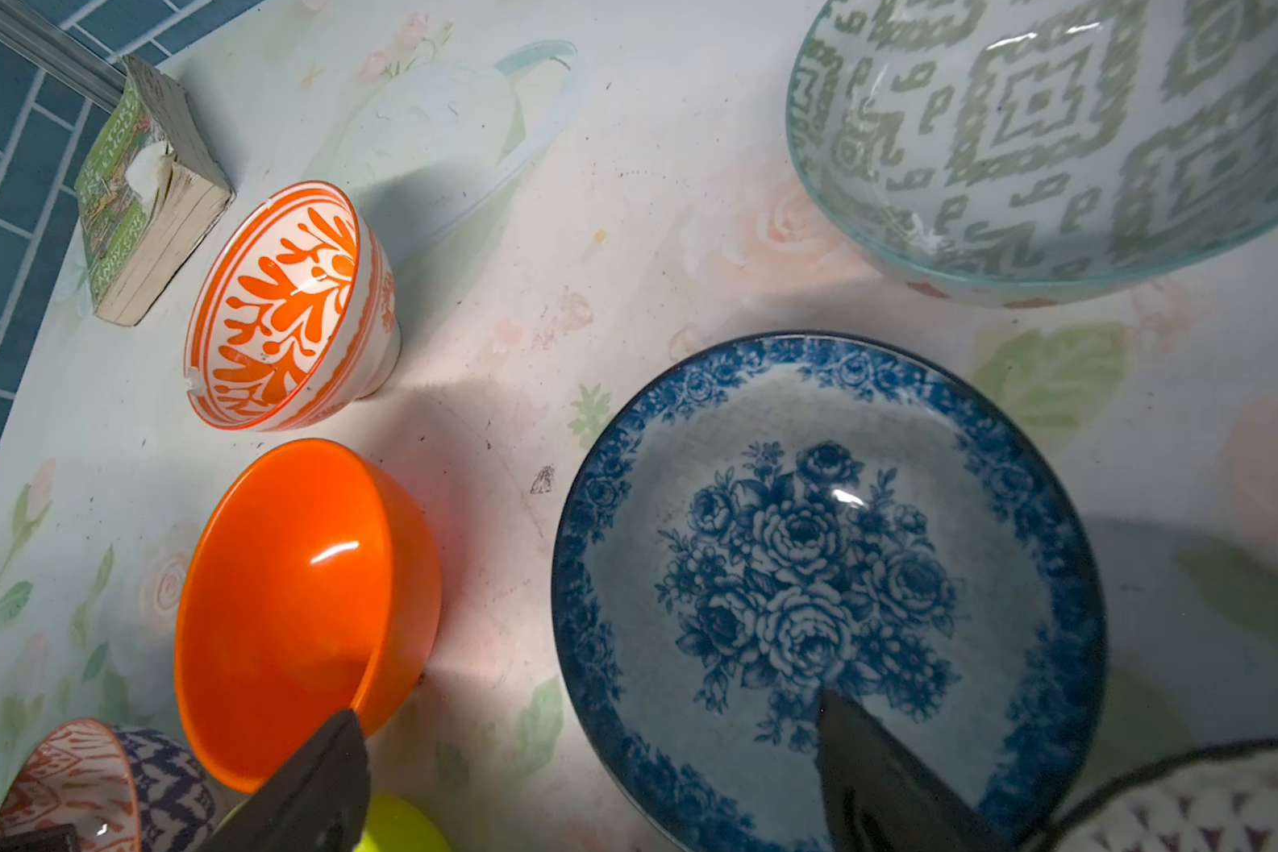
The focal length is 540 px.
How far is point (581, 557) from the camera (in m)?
0.156
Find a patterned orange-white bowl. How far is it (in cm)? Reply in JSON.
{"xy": [294, 335], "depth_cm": 28.2}
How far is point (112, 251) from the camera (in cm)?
41.3
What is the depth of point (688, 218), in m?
0.230
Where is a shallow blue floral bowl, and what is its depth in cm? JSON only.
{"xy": [822, 527], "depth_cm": 16.7}
